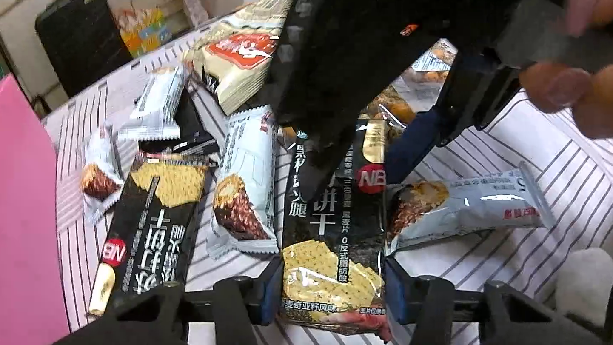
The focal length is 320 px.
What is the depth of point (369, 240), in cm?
14.8
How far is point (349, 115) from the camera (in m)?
0.11
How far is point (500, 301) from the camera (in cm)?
8.1
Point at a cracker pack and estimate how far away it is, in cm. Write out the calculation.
Position in the image: (332, 237)
Edges: (283, 231), (384, 229)
Size in the image = √((384 - 283)² + (231 - 229)²) = 101 px
Physical size ≈ 4.9 cm
Distance = focal length · physical size / size in the image = 320 · 4.9 / 101 = 15.5 cm
